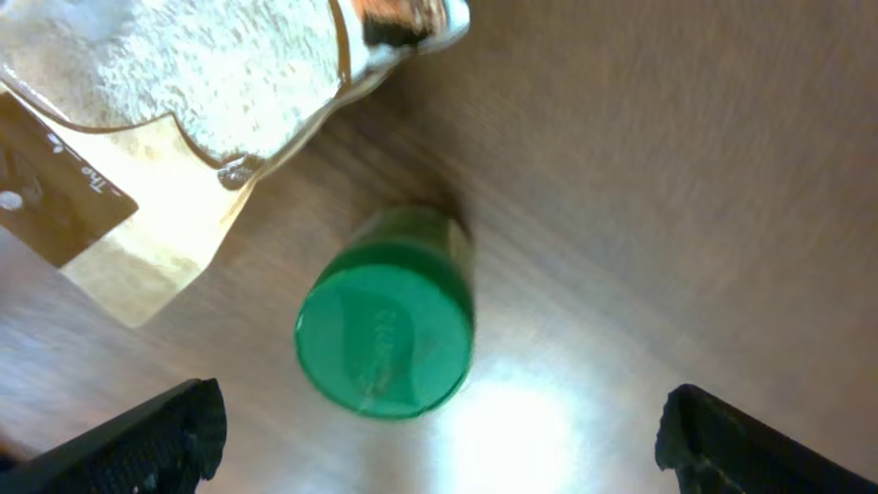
Prompt: how wide the ribbed green lid is?
Response: About 0.062 metres across.

Prompt: Between the label at (65, 206) and the ribbed green lid at (382, 327), what's the distance?
Response: About 0.176 metres, straight-line.

